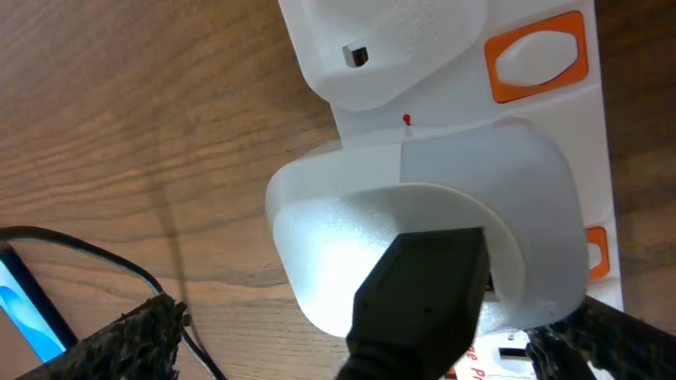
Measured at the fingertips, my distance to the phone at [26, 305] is 33.1 cm.
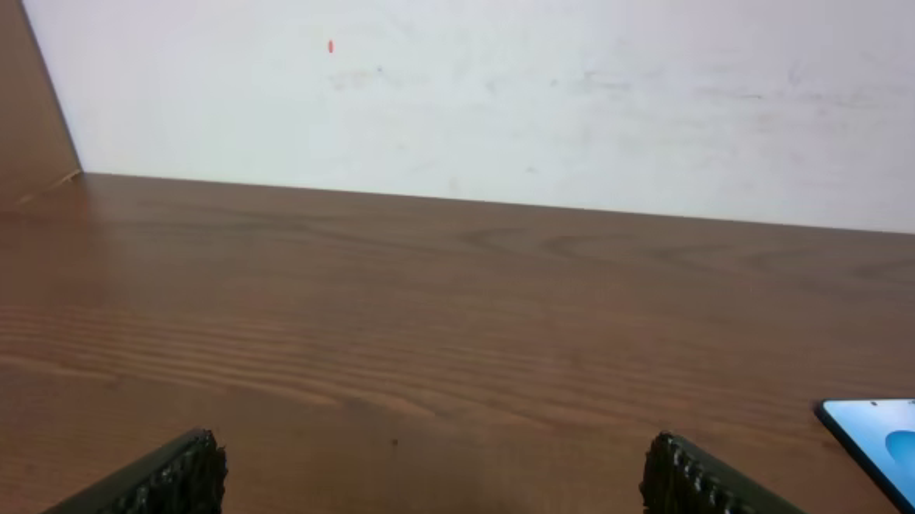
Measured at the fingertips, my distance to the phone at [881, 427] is 35.3 cm.
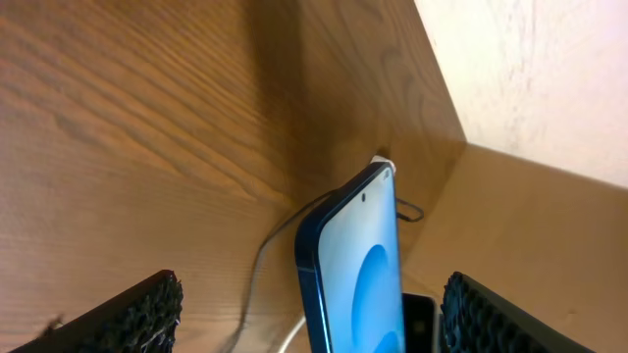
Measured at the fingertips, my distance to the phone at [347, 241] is 2.0 cm.
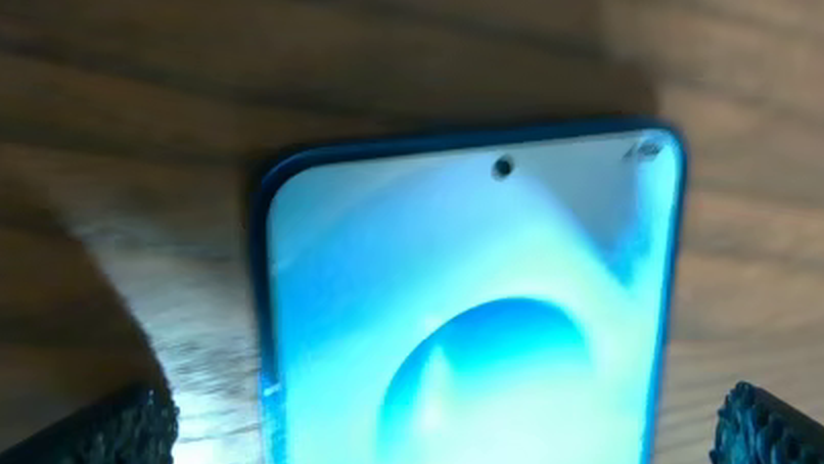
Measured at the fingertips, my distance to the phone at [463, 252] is 2.5 cm.
